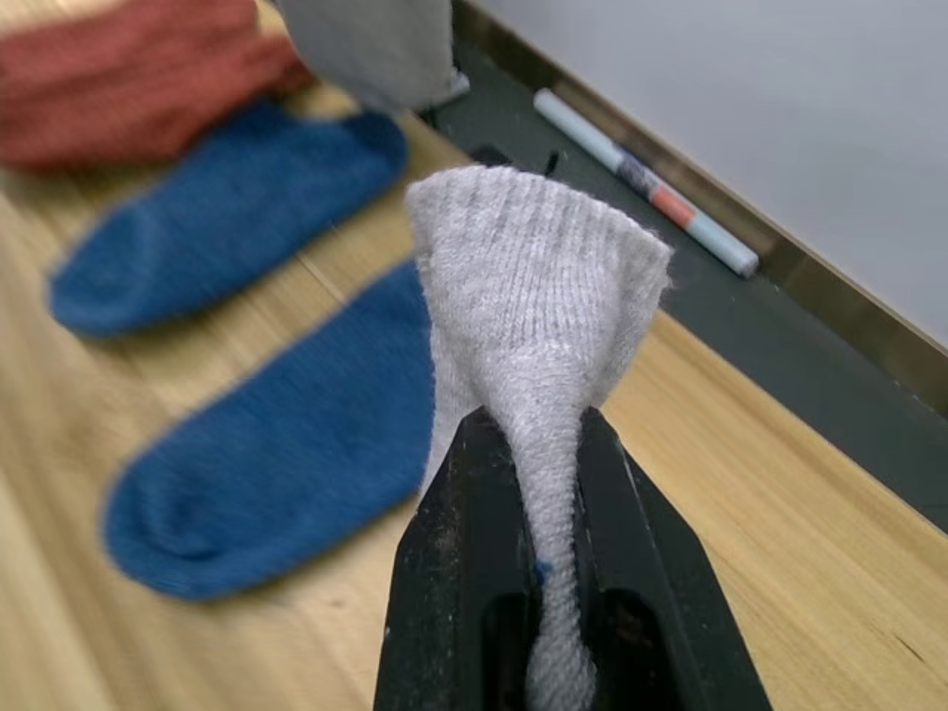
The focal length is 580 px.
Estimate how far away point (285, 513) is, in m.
0.206
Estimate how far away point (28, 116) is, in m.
0.301
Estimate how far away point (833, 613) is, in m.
0.204
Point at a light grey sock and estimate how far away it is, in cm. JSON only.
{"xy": [538, 298], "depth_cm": 9.3}
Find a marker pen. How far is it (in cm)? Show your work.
Pixel: (646, 181)
Endpoints: (534, 94), (754, 270)
Size in the image = √((754 − 534)² + (270 − 94)²) = 282 px
Actual size ≈ 58.2 cm
Distance from the camera = focal length × actual size ÷ size in the image = 580 × 58.2 ÷ 282 = 119.7 cm
